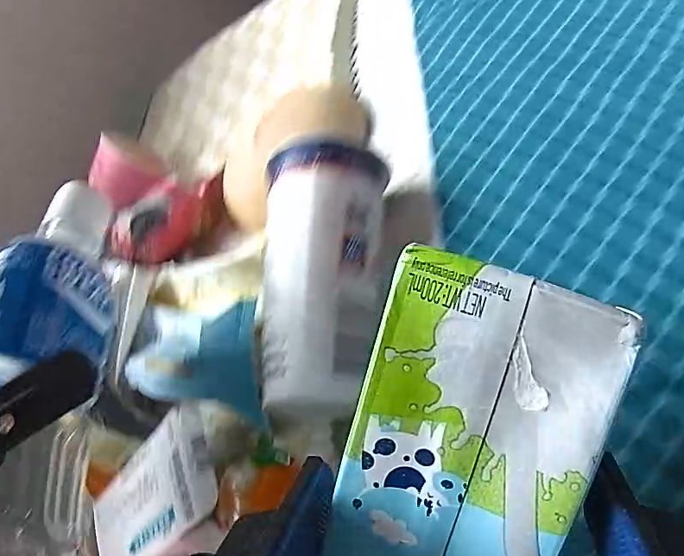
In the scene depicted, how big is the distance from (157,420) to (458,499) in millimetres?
222

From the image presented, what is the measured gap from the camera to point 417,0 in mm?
317

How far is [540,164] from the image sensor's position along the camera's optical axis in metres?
0.207

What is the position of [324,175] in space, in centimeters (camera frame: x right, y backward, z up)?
(-0.8, -21.2, 4.1)

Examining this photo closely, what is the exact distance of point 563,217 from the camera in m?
0.190

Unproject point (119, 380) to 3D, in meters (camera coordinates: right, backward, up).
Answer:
(-0.124, -0.271, -0.052)

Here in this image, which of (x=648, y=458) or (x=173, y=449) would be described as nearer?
(x=648, y=458)

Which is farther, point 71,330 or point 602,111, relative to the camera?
point 602,111

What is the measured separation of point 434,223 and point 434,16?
15.4 centimetres

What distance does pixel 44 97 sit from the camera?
60.8 cm

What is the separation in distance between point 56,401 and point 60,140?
59.5 centimetres

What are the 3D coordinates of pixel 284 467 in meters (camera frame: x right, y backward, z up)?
(-0.027, -0.220, -0.081)

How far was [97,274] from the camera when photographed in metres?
0.185

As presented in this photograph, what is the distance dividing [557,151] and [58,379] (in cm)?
20.7

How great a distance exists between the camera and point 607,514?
0.292 feet

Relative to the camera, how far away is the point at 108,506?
27.9 centimetres

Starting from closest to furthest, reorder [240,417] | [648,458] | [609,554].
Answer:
[609,554] → [648,458] → [240,417]

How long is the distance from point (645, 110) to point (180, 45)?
0.853m

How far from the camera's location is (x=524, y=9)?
0.254m

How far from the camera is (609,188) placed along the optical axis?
182 mm

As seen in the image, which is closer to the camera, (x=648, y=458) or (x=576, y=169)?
(x=648, y=458)

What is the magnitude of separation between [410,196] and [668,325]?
0.132 metres

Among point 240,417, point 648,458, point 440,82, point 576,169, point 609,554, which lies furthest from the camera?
point 440,82
